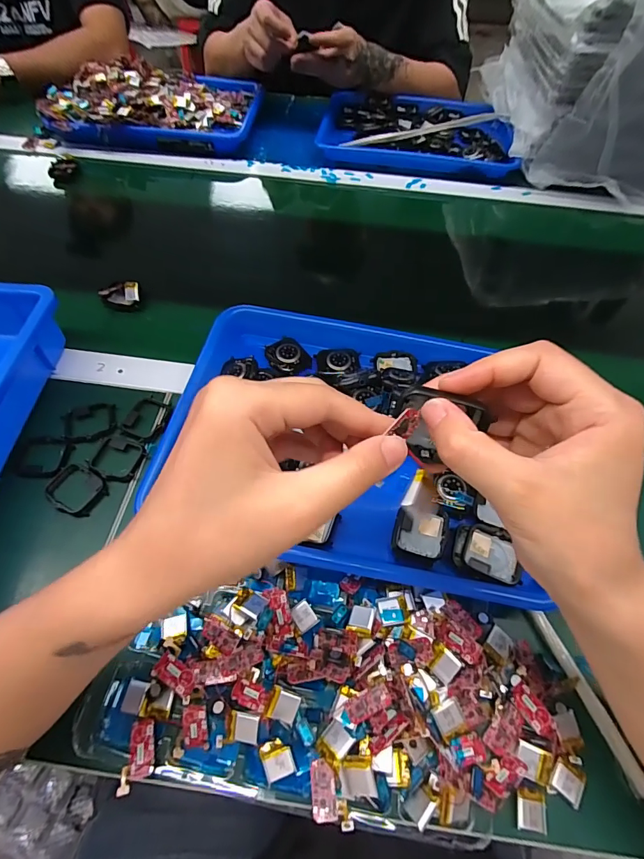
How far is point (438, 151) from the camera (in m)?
0.722
